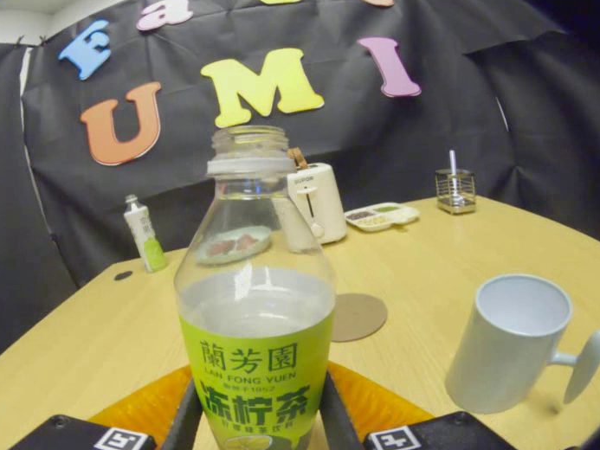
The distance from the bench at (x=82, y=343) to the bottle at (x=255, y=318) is 38.8 cm.
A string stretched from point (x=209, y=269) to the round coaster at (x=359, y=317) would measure 22.8 cm.
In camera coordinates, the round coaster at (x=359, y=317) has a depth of 27.5 cm.
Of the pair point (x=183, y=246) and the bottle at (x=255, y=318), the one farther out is point (x=183, y=246).
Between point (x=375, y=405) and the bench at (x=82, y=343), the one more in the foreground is point (x=375, y=405).
